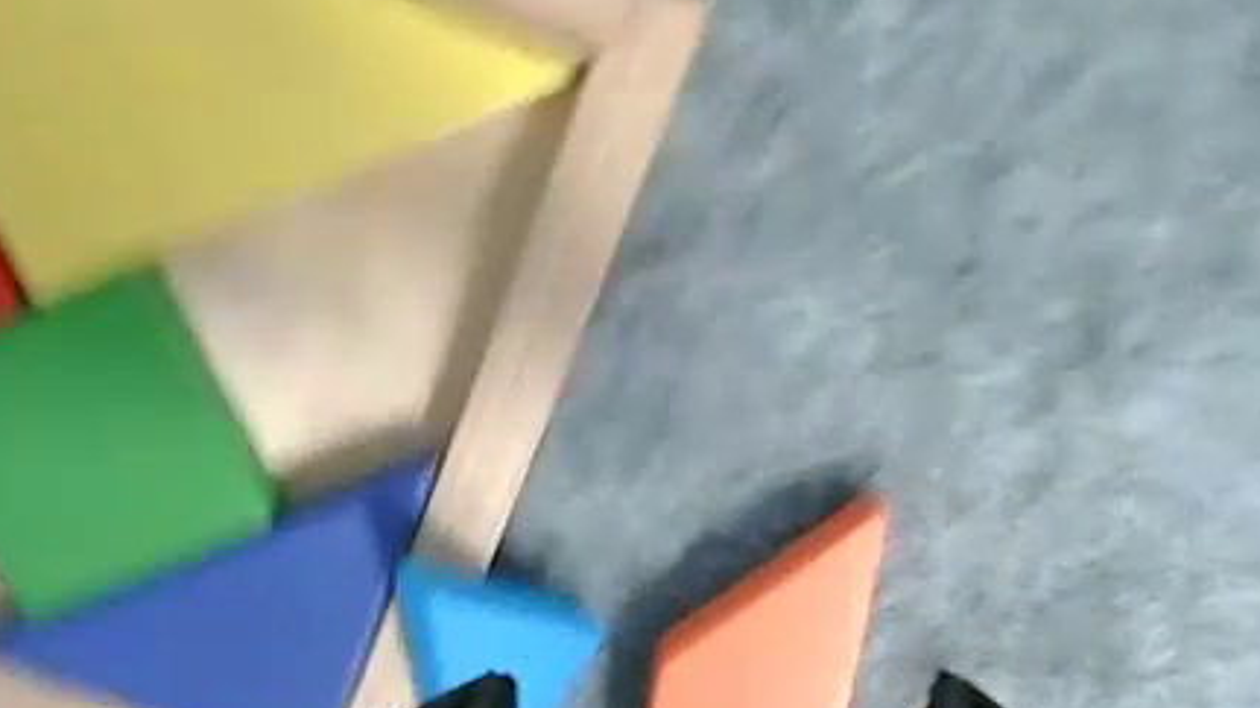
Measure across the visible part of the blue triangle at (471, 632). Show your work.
True size ~ 2.7 cm
Edge pixels: (399, 586), (569, 695)
Size in the image = sqrt((569 - 399)**2 + (695 - 586)**2) = 202 px
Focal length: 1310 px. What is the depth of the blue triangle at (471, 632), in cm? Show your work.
Distance = focal length * true size / size in the image = 1310 * 2.7 / 202 = 17.5 cm
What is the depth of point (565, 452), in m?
0.169
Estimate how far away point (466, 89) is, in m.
0.147
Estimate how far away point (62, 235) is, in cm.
15.2
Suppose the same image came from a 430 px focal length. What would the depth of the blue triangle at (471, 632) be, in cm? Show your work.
Distance = focal length * true size / size in the image = 430 * 2.7 / 202 = 5.7 cm
